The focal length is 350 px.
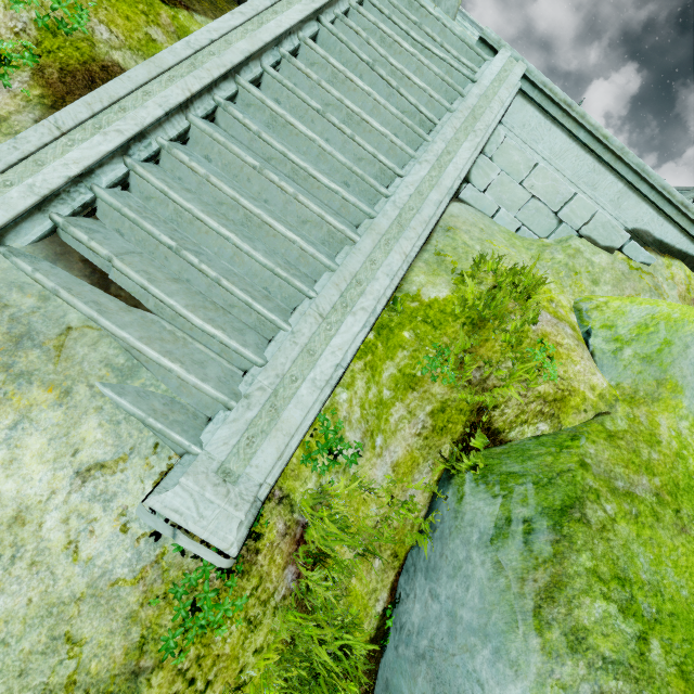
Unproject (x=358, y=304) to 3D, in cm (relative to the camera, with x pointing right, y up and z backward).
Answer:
(10, 39, -319)

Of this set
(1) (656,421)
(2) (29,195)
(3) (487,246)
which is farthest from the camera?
(3) (487,246)

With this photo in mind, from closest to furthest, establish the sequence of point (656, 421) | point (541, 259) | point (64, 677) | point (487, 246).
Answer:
point (64, 677) → point (656, 421) → point (487, 246) → point (541, 259)

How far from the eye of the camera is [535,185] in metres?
5.84

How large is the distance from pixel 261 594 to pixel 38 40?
506 cm

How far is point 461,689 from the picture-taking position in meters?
2.78

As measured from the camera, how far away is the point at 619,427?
3891 millimetres

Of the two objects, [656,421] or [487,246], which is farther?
[487,246]

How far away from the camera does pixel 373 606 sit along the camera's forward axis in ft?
11.7

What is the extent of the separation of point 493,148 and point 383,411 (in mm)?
4868

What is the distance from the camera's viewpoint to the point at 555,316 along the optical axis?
464cm

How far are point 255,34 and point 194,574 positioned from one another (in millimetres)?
5146

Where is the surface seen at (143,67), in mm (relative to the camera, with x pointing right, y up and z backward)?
(-1868, 2565, -3188)

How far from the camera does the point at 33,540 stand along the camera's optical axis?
2.10m

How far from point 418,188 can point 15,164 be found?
3573mm

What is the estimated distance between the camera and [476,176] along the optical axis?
591cm

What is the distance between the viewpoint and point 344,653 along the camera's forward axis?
321 centimetres

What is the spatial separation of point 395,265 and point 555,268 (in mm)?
3554

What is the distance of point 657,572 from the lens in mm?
2980

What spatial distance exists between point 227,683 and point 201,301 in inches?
115

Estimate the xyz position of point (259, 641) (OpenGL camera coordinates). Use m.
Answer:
(-0.69, -2.33, -2.75)

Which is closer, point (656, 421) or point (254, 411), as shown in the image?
point (254, 411)

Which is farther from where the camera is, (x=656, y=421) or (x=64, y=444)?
(x=656, y=421)
